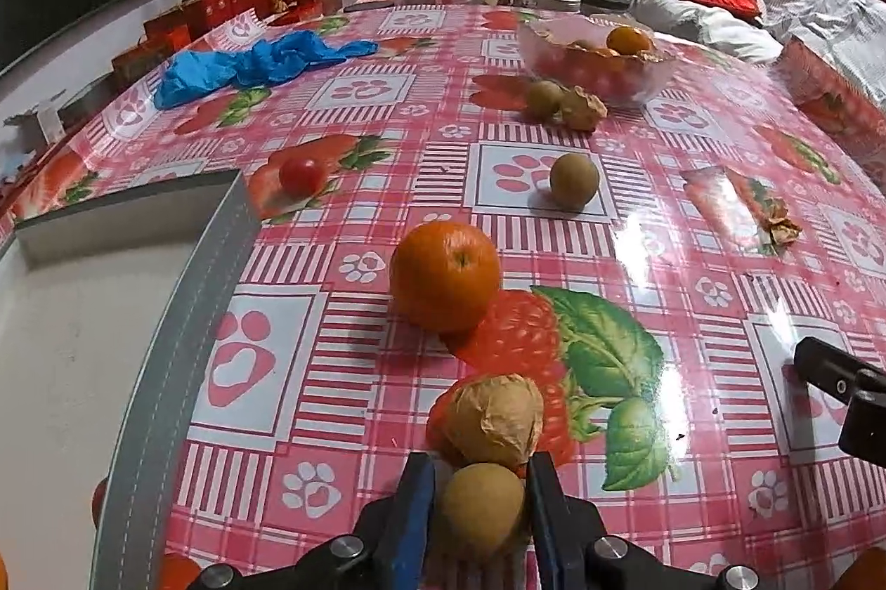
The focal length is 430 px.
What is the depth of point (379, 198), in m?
0.202
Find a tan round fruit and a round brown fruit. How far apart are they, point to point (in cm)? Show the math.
Tan round fruit: pixel (482, 503), depth ≈ 10.2 cm
Round brown fruit: pixel (544, 97), depth ≈ 24.3 cm
Offset in the image plane ≈ 20.6 cm
Depth offset = 24.3 - 10.2 = 14.1 cm
Distance = sqrt(offset in the image plane^2 + depth offset^2) = sqrt(20.6^2 + 14.1^2) = 25.0 cm
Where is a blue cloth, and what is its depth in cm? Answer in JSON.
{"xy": [193, 74], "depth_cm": 29.2}
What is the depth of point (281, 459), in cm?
12.9
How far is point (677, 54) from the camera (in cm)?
40.6
